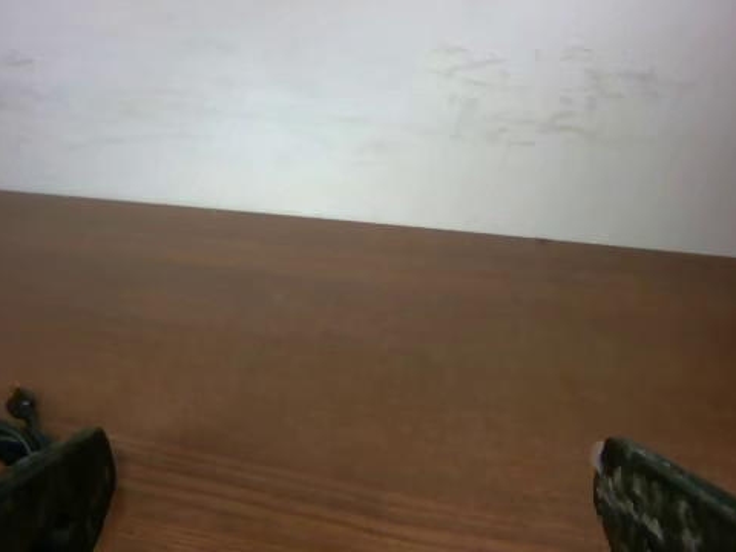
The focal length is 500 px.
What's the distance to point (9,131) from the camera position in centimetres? 65.2
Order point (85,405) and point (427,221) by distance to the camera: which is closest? point (85,405)
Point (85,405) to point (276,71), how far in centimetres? 40.4
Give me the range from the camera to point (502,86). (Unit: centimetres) 53.4
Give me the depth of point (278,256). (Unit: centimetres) 54.4
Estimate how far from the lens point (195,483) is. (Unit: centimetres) 28.7
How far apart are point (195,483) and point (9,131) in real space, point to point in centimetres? 61.3
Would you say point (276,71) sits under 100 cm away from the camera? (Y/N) Y
